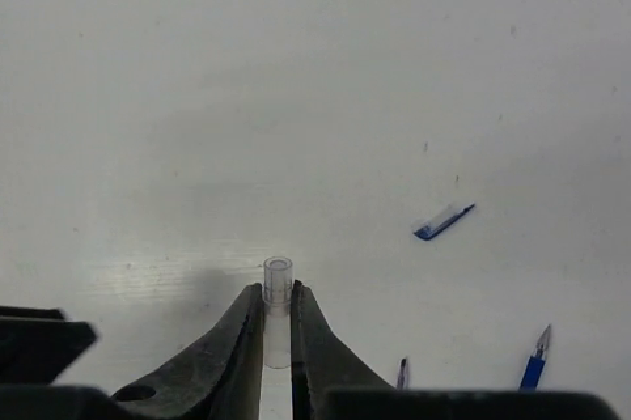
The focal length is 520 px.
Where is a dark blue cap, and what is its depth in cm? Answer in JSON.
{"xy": [443, 221], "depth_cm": 40.2}
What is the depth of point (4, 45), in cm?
51.9
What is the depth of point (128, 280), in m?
0.450
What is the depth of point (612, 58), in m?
0.395
